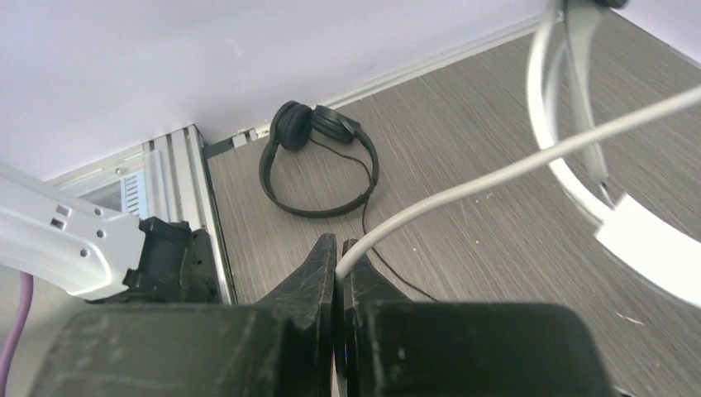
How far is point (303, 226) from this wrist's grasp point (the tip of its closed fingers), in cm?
32.0

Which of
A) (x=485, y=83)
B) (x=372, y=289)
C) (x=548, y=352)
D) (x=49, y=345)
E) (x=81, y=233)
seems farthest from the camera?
(x=485, y=83)

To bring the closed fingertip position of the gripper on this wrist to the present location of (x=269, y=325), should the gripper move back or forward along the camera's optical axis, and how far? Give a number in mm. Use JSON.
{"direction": "back", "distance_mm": 115}

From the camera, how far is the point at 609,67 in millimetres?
530

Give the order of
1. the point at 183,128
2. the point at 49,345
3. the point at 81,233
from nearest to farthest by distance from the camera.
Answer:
1. the point at 81,233
2. the point at 49,345
3. the point at 183,128

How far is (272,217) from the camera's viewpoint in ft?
1.573

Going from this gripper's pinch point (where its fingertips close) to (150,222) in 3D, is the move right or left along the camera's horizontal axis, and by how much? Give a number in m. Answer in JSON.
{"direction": "left", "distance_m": 0.172}

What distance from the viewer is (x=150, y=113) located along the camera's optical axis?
1.829 ft

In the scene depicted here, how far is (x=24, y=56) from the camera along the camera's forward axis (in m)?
0.438

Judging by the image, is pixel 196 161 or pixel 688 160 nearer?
pixel 688 160

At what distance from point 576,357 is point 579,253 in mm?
436

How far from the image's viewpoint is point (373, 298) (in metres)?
0.083

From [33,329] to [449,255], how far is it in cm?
52.1

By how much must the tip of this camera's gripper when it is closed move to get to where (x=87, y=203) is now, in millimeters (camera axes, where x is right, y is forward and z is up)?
(-200, 128, 17)

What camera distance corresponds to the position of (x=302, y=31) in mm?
542

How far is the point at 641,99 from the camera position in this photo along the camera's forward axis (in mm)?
489

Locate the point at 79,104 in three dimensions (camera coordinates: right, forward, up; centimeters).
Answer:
(-38.2, 50.7, 14.1)

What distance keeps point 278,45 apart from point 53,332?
49.2cm

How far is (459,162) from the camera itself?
0.481 meters

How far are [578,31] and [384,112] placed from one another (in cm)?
40.2

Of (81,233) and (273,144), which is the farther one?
(273,144)

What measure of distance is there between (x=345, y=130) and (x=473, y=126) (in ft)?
0.603

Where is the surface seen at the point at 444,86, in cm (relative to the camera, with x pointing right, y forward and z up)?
(15.4, 56.0, 18.3)

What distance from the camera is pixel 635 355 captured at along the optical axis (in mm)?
335

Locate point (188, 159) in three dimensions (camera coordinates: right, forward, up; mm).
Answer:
(-247, 560, 69)

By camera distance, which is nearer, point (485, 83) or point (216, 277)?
point (216, 277)

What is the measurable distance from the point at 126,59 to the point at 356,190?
14.22 inches
